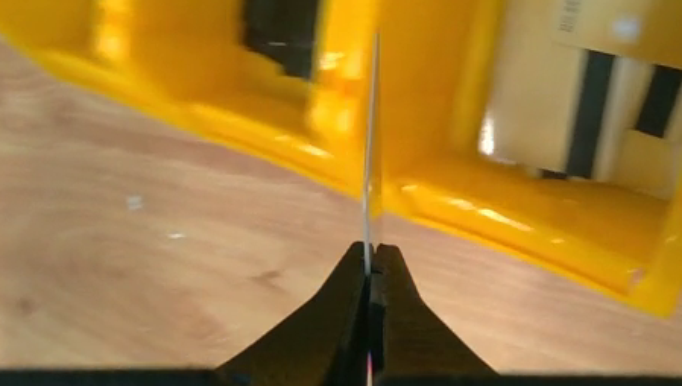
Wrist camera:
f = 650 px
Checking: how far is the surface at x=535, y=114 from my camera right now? I'd estimate 25.2 cm.
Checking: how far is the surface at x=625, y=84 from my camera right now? I'd estimate 23.0 cm.
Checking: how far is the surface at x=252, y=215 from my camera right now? I'd estimate 36.6 cm.
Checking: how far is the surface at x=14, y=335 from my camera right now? I'd estimate 55.0 cm.
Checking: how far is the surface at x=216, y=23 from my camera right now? I'd estimate 31.5 cm.
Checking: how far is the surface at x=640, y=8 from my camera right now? I'd estimate 22.3 cm.
